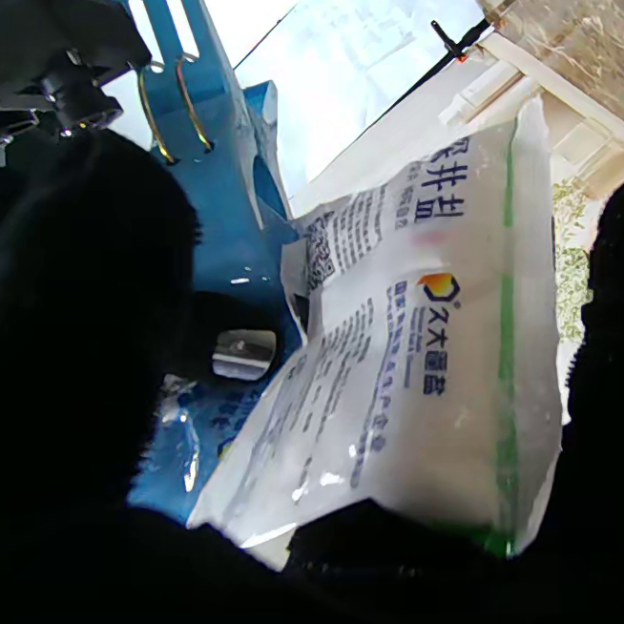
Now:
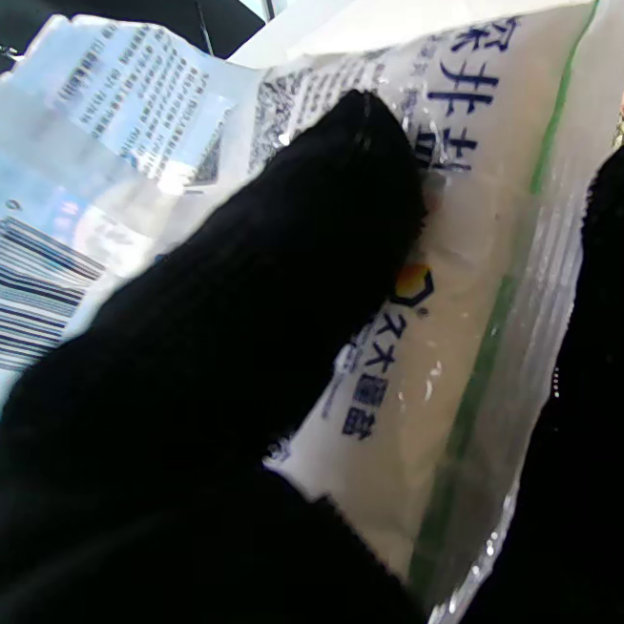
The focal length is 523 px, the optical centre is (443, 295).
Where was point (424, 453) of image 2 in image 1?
moved
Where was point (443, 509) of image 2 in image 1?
moved
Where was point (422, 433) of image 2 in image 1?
moved
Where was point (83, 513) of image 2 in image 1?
on the gripper
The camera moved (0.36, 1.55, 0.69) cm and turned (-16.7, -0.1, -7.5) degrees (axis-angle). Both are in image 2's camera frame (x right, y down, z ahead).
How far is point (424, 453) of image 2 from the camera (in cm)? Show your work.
Match in image 1: it moved, so can't triangulate
Estimated depth ≈ 8.3 cm
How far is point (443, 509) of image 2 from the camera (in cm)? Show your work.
Match in image 1: it moved, so can't triangulate
Estimated depth ≈ 8.4 cm
